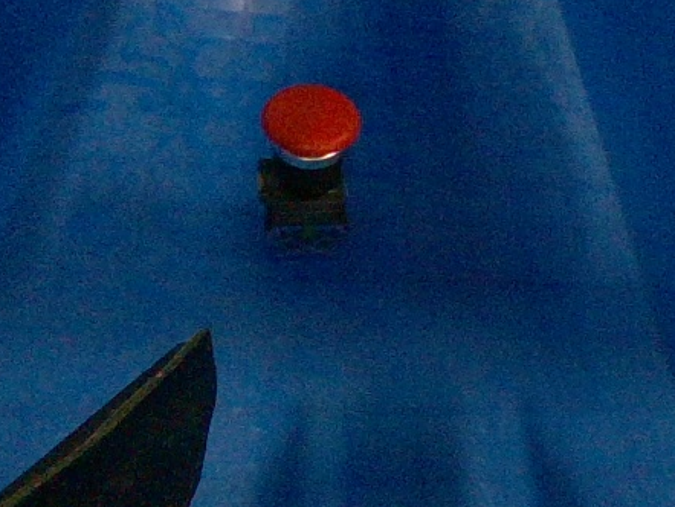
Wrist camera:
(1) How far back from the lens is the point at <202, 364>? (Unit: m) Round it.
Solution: 0.10 m.
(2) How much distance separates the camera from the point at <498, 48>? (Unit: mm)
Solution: 389 mm.
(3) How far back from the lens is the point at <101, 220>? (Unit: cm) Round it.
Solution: 30 cm.
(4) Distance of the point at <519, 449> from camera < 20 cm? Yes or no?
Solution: No.
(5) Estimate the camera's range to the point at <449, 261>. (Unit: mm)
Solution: 306 mm.
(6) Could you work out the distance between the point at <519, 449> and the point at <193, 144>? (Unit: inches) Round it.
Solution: 9 in.
